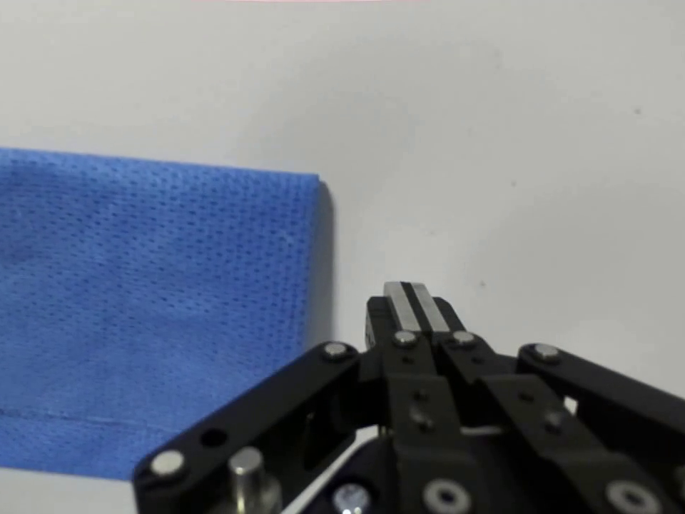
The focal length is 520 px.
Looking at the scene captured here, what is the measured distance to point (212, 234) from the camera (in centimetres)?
18.5

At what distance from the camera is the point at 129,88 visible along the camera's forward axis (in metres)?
0.179

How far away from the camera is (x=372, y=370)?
12.6 cm

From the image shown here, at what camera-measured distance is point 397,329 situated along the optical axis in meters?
0.143

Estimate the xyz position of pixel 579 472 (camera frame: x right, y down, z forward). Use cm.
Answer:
(3.6, 3.3, 8.2)

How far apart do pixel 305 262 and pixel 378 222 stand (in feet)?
0.100

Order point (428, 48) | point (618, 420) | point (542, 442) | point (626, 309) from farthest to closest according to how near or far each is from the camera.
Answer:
point (626, 309), point (428, 48), point (618, 420), point (542, 442)

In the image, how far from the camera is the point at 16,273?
0.641ft

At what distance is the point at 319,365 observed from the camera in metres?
0.116

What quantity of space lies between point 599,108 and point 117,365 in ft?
0.662

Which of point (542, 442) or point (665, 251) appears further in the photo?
point (665, 251)

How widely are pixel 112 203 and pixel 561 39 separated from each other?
0.530ft

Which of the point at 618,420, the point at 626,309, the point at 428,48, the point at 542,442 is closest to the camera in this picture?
the point at 542,442

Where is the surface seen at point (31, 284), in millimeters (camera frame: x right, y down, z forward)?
(-120, 11, 197)

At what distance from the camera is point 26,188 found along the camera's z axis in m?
0.181

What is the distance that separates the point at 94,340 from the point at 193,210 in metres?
0.071

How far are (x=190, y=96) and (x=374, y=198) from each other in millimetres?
74

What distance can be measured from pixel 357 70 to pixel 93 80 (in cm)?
9.2

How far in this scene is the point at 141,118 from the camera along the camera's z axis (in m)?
0.182

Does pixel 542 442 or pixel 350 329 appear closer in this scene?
pixel 542 442

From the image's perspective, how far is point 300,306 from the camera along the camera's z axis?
196mm

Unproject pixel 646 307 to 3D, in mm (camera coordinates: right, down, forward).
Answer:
(113, 19, 200)

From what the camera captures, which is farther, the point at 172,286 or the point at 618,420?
the point at 172,286
